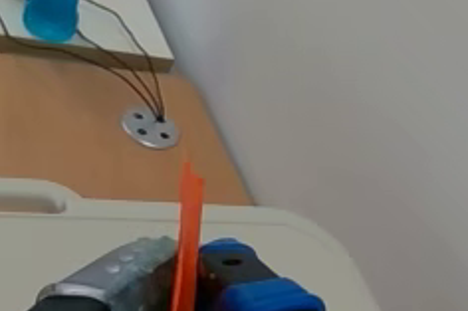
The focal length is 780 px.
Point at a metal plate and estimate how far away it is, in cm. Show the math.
Location: (155, 133)
Edges: (121, 118), (176, 141)
Span in pixels = sqrt((176 - 121)^2 + (141 - 118)^2) = 60 px
True span: about 7.3 cm
Depth = focal length * true span / span in pixels = 780 * 7.3 / 60 = 94.9 cm
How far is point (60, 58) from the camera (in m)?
0.987
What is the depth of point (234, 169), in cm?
99.1
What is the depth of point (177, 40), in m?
1.114
